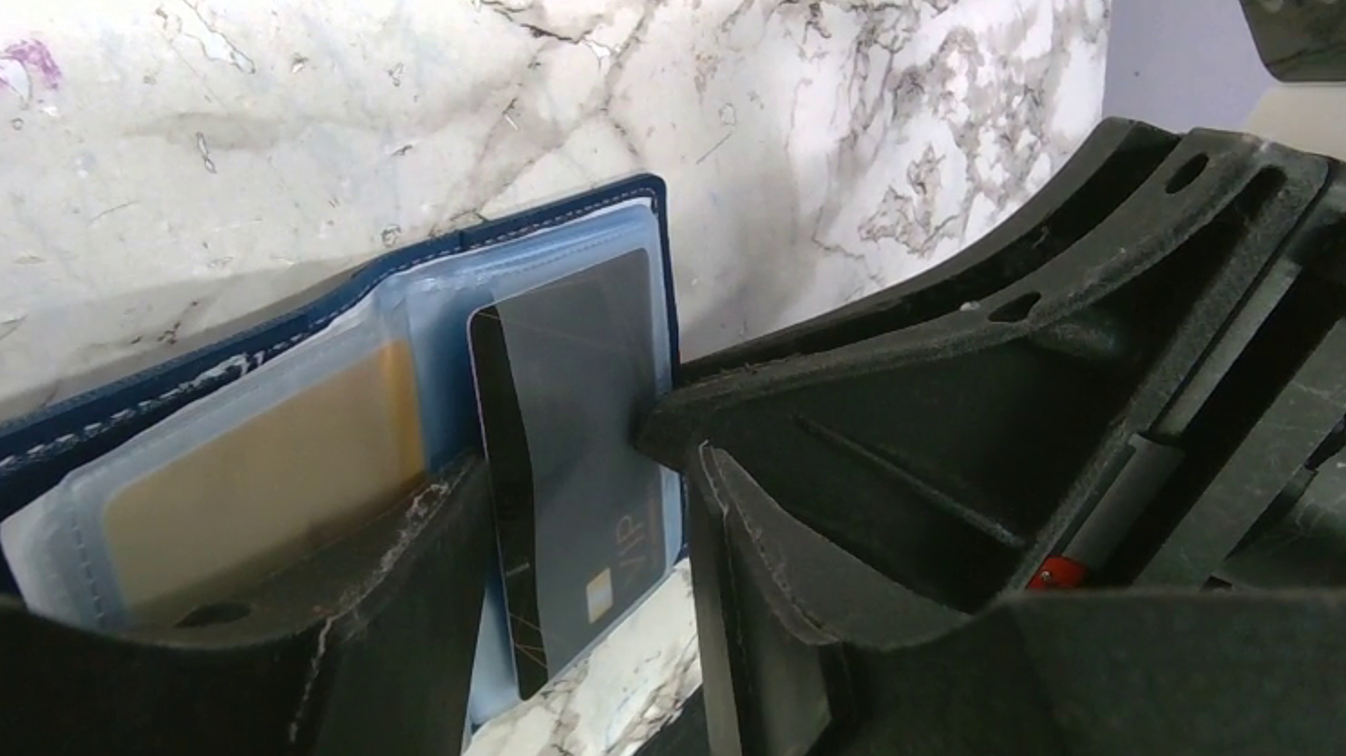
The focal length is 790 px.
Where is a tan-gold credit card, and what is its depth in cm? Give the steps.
Position in the image: (221, 518)
Edges: (116, 574), (417, 412)
Apparent span = sqrt((417 - 116)^2 + (574 - 412)^2) = 342 px
Actual span ≈ 4.9 cm
Depth = focal length * actual span / apparent span = 790 * 4.9 / 342 = 11.3 cm
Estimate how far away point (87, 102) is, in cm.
10.0
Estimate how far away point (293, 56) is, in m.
0.12
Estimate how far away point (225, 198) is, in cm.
11.4
